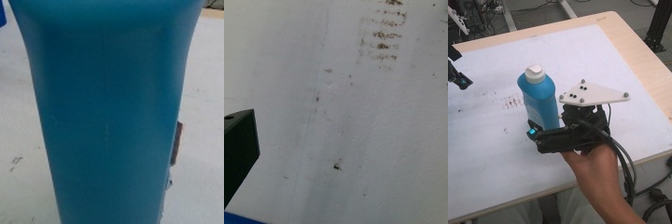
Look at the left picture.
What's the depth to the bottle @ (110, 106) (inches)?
The bottle @ (110, 106) sits about 3 inches away.
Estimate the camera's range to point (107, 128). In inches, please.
3 inches or so.
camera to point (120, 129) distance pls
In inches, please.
The camera is 3 inches from point (120, 129).
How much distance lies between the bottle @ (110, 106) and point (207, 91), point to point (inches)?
~10 inches
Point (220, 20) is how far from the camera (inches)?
17 inches from the camera.
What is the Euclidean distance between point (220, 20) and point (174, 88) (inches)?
Approximately 16 inches.
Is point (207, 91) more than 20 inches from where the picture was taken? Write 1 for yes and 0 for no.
0
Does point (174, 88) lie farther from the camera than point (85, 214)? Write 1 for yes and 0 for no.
0
